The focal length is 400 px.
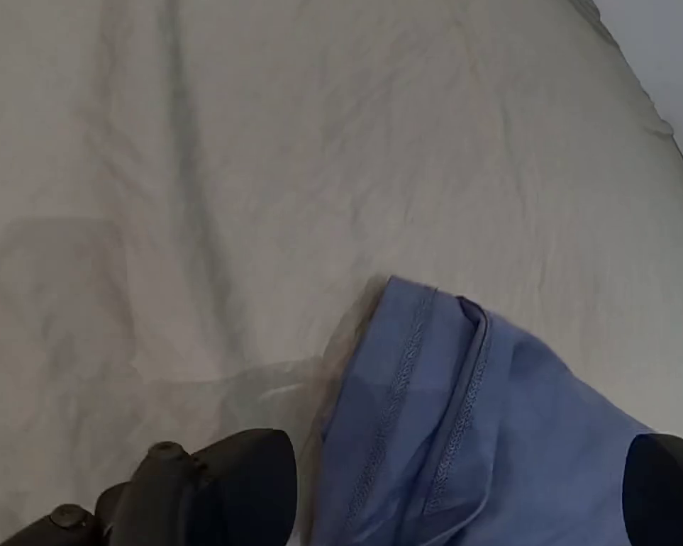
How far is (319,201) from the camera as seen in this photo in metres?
0.156

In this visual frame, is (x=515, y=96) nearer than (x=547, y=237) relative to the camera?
No

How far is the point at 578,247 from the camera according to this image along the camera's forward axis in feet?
0.882

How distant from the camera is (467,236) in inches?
7.80

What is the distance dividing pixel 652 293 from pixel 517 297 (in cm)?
28.1

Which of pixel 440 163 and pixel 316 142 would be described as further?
pixel 440 163

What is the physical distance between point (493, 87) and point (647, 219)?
1.118ft

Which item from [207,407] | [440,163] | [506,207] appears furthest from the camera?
[506,207]

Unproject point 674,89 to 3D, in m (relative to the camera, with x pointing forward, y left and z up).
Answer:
(0.936, -1.087, 0.639)

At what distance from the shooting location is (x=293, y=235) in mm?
145

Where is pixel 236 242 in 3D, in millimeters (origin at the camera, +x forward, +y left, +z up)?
(132, 35, 9)

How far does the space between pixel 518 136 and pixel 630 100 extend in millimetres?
703

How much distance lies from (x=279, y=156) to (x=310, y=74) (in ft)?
0.164

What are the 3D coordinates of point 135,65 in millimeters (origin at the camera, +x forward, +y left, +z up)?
(125, 79, 70)

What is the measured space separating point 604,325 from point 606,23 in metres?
1.208

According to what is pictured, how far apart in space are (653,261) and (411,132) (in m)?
0.395

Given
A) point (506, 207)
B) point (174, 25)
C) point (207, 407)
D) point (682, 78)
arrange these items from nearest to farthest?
1. point (207, 407)
2. point (174, 25)
3. point (506, 207)
4. point (682, 78)

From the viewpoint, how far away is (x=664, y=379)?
0.308 meters

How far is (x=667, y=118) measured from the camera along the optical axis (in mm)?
1027

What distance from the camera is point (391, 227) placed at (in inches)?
6.76

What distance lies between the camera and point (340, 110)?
0.576 ft

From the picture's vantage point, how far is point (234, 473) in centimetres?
7.7

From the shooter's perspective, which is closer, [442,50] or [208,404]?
[208,404]
